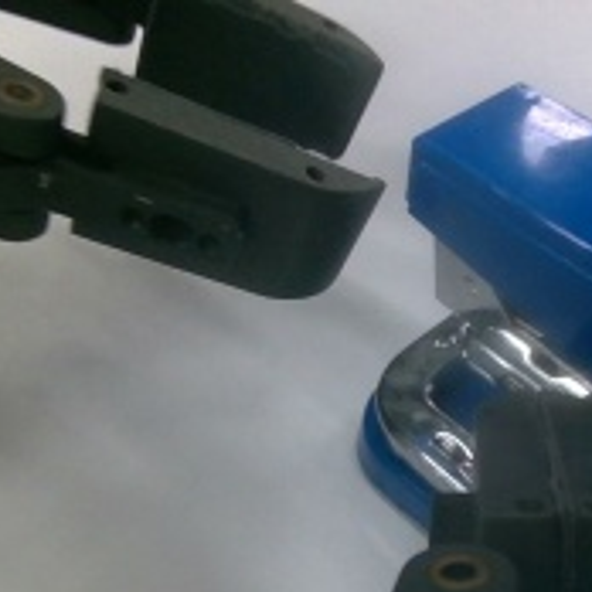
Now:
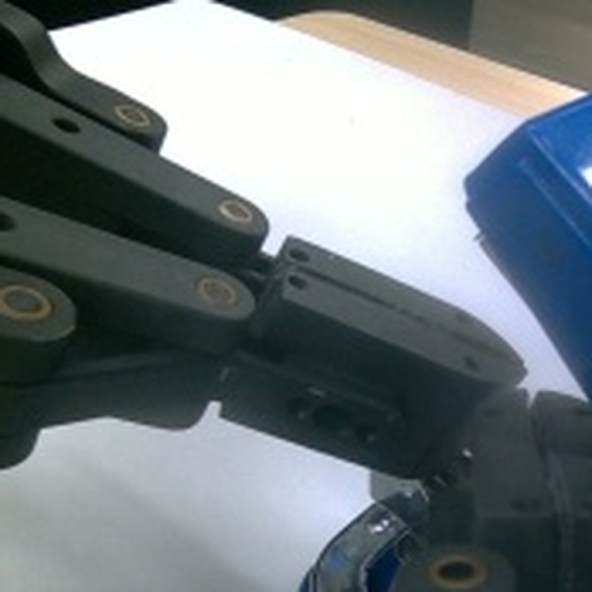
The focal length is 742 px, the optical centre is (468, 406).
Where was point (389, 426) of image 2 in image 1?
moved
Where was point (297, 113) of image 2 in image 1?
out of view
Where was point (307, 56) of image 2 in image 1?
out of view
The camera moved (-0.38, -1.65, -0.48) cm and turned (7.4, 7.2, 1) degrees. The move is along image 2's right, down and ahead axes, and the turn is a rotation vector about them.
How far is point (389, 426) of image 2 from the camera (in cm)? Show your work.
In image 1: it moved, so can't triangulate
Depth: about 10.6 cm
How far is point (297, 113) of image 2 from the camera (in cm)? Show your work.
In image 1: out of view, so can't triangulate
Depth: about 30.9 cm
